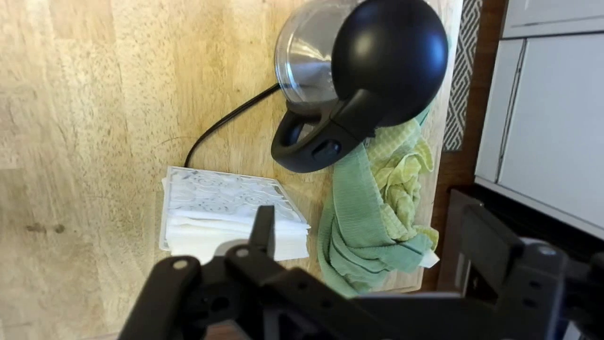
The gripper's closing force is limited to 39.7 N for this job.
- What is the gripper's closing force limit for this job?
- The closing force limit is 39.7 N.
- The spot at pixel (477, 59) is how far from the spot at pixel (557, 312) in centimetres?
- About 171.9 centimetres
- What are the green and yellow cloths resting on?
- The cloths are lying on the wooden surface.
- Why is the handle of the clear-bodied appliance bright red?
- It isn't red; the handle is black.
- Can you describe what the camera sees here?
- A light wooden surface holds an electric appliance with a black top and handle and a clear body, with a dark cord running from it. Nearby are a stack of white napkins or paper in a holder and some crumpled green and yellow cloths. White cabinets and a patterned mat are visible on the right, and dark gripper parts show at the bottom.
